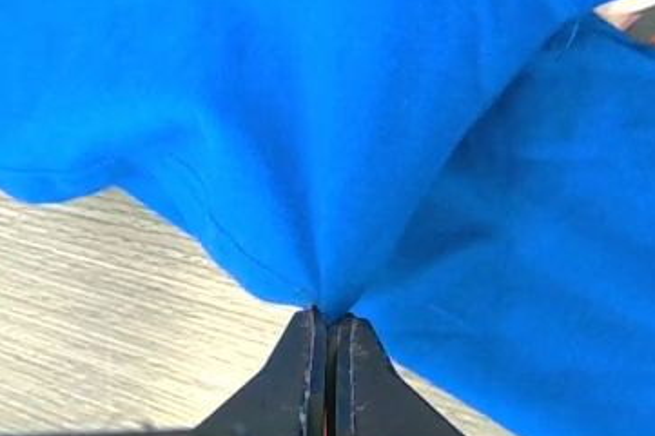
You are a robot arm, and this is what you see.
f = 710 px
Q: how far sideways is the blue cloth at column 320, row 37 from the tool tip
A: Approximately 0.004 m left.
Q: What's the depth to the blue cloth?
A: Around 0.155 m.
